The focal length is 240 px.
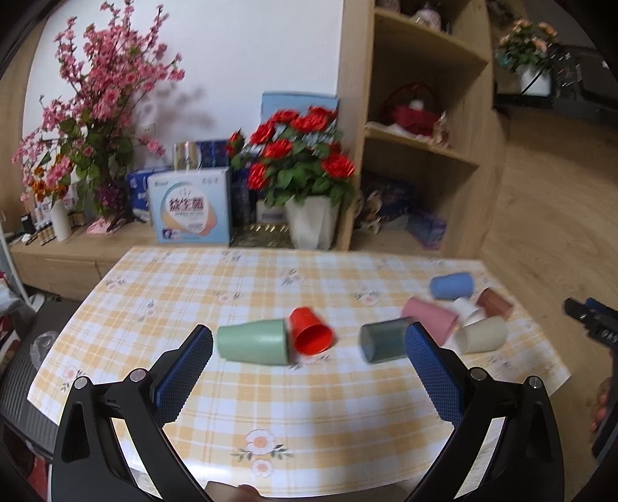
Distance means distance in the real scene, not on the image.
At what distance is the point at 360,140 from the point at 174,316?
0.587 m

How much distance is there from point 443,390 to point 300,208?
60.3 centimetres

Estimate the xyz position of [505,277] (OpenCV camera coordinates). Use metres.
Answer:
(0.668, 0.070, 0.594)

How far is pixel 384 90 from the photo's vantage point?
731 millimetres

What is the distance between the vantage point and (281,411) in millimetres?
278

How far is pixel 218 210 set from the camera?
69.8 centimetres

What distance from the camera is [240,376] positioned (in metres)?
0.322

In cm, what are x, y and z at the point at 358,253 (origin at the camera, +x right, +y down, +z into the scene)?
(15.1, -0.8, 70.3)

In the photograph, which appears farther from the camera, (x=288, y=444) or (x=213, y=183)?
(x=213, y=183)

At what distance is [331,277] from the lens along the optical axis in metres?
0.585

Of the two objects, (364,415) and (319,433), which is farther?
(364,415)

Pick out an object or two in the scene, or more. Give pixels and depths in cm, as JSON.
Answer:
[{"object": "green cup", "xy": [253, 342], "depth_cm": 31.9}]

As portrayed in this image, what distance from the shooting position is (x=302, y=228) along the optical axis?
68.1cm

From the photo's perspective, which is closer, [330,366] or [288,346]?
[330,366]

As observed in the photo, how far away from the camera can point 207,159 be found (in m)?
0.717

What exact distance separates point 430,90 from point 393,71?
164 mm

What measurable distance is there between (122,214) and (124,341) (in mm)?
775

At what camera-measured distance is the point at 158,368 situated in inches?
2.71
